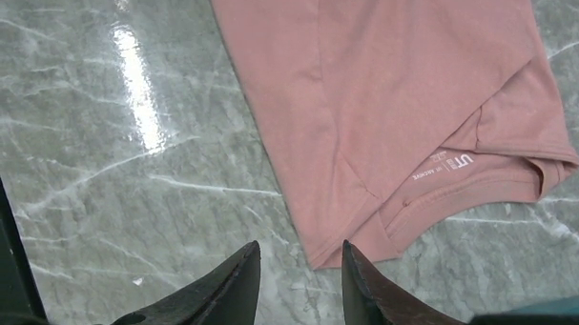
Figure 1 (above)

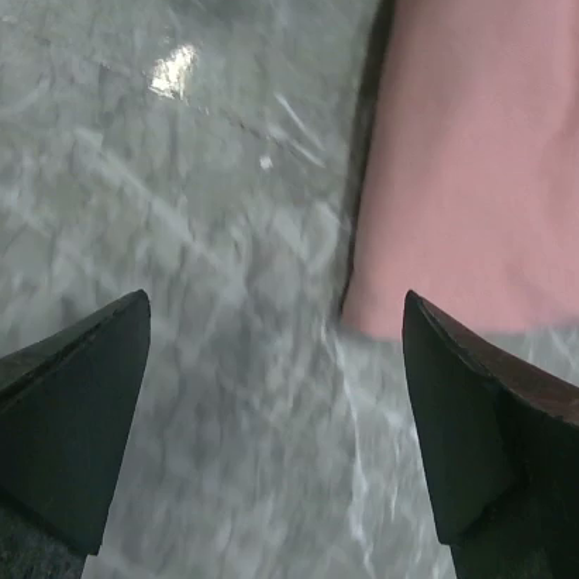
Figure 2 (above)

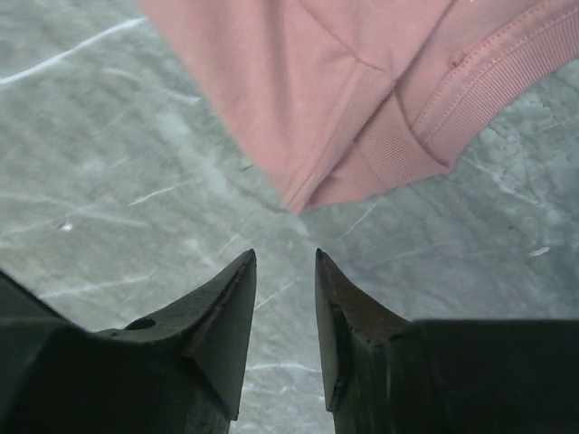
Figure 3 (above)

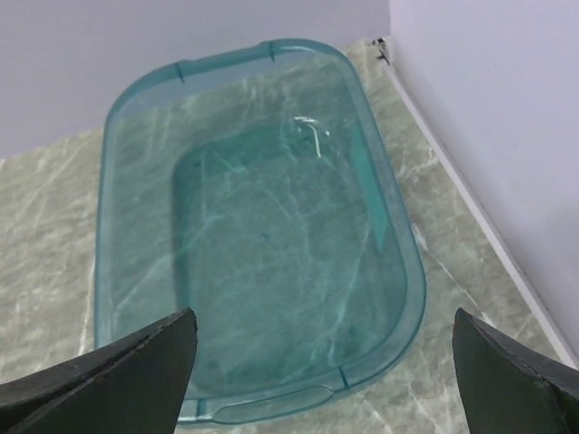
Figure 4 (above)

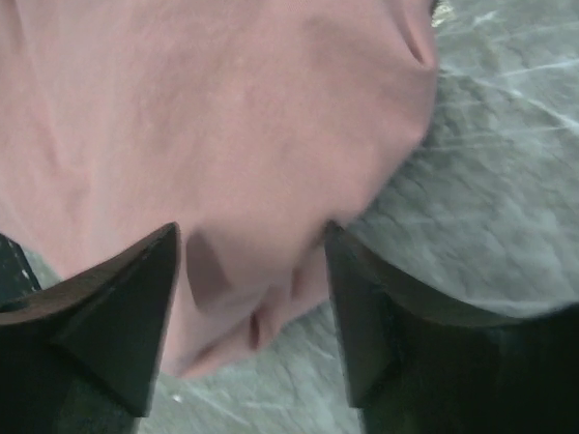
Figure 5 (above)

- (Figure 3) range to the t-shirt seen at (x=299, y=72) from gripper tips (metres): 0.078
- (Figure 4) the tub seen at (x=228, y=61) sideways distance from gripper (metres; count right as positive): -0.114
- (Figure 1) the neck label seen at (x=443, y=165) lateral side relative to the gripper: right
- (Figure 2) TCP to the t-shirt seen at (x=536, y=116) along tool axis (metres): 0.092
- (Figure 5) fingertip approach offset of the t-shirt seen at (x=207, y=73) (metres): 0.045
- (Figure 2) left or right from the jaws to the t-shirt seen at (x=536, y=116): right
